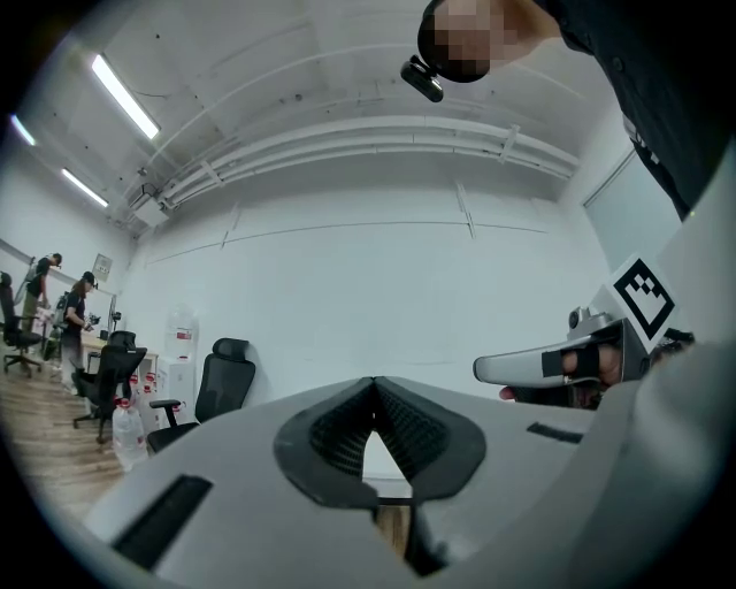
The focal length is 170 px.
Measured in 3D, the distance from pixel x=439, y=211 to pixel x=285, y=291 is 1.51 m.
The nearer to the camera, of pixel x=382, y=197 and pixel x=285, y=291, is pixel x=285, y=291.
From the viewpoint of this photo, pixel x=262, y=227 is 1.60 m away.
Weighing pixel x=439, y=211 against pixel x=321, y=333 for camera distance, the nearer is pixel x=321, y=333.
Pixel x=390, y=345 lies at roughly 1.13 m from the camera.
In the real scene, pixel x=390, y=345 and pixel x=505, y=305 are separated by 0.92 m, point to point.
